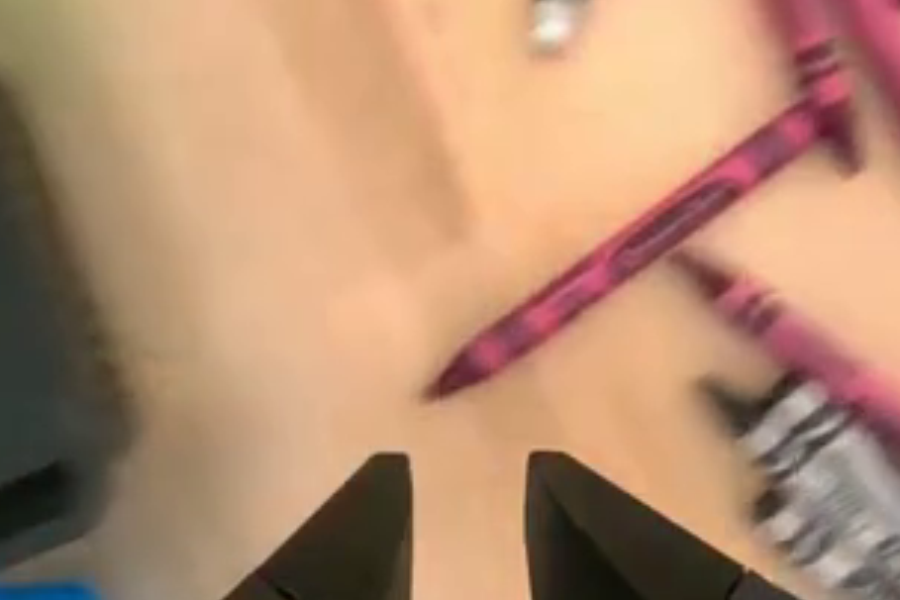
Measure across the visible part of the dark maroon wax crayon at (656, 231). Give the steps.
Real span: about 9.1 cm
Endpoints: (428, 395), (812, 120)
Span in the image = sqrt((812 - 428)^2 + (395 - 120)^2) = 472 px
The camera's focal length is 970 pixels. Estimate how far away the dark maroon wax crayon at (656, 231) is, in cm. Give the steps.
Depth = focal length * real span / span in the image = 970 * 9.1 / 472 = 18.7 cm
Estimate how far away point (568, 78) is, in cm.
19.5
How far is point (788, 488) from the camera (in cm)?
18.0
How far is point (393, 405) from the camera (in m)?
0.200
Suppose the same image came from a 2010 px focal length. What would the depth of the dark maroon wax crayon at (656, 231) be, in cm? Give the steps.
Depth = focal length * real span / span in the image = 2010 * 9.1 / 472 = 38.8 cm
